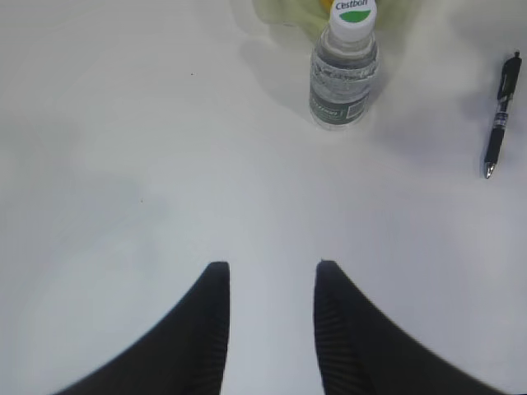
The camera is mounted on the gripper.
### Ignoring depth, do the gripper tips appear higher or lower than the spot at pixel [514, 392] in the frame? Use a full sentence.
The gripper tips are higher in the frame.

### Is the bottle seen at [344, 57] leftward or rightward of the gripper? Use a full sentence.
To line up with the bottle seen at [344, 57], the gripper must shift right.

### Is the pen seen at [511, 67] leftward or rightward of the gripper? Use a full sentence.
To line up with the pen seen at [511, 67], the gripper must shift right.

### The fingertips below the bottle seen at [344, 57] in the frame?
Yes.

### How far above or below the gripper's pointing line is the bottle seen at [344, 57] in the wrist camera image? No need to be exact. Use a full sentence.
The TCP, moving up or down in the tool frame to center on the bottle seen at [344, 57], needs to go 2 inches up.

